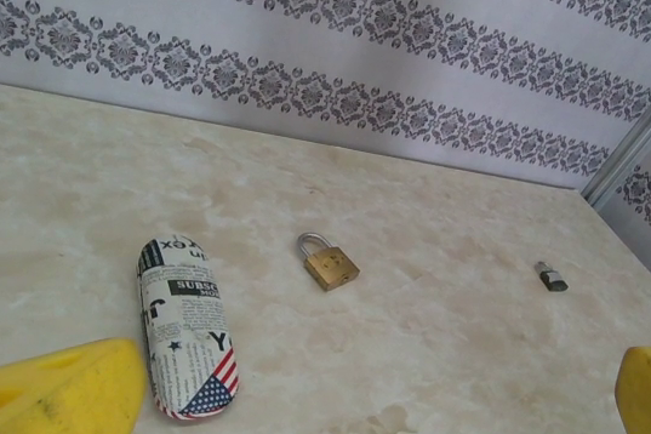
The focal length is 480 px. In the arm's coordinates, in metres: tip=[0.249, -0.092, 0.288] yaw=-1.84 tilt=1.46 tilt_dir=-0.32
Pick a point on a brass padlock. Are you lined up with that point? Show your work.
Brass padlock: at (330, 267)
Where the gripper would land if it went straight down: below the image
Gap right in the image ≈ 0.054 m
Gap up in the image ≈ 0.317 m
Image right, in the arm's axes = (cos(yaw), sin(yaw)) = (cos(-1.84), sin(-1.84)) = (-0.266, -0.964)
Image up, in the arm's axes = (-sin(yaw), cos(yaw)) = (0.964, -0.266)
Move = gap right × image right + gap up × image up = 0.054 × (-0.266, -0.964) + 0.317 × (0.964, -0.266) = (0.291, -0.136) m
Goal = tip + move = (0.249, -0.092) + (0.291, -0.136) = (0.540, -0.228) m
Distance to move = √(0.291² + (-0.136)²) = 0.321 m
Lined up (within 0.02 m)? 0.321 ≥ 0.02, so no
